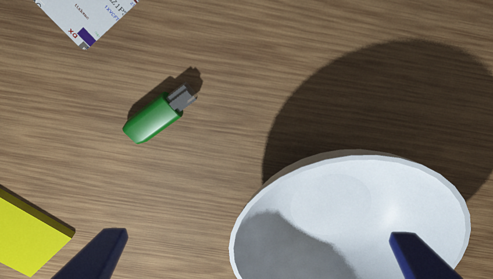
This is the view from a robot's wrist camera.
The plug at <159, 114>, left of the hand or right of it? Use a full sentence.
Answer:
Aligning the TCP with the plug at <159, 114> requires a shift to the left.
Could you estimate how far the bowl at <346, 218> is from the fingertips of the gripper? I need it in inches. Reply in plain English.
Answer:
Straight-line range from the fingertips to the bowl at <346, 218>: 6.7 in.
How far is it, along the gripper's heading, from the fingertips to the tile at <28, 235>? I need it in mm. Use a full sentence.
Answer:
The gripper's remaining advance to be level with the tile at <28, 235> is 108 mm.
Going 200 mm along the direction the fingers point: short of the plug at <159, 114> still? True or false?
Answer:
False
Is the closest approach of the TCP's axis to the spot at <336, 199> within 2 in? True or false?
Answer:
False
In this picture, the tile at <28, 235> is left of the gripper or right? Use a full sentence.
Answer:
The tile at <28, 235> lies to the gripper's left.
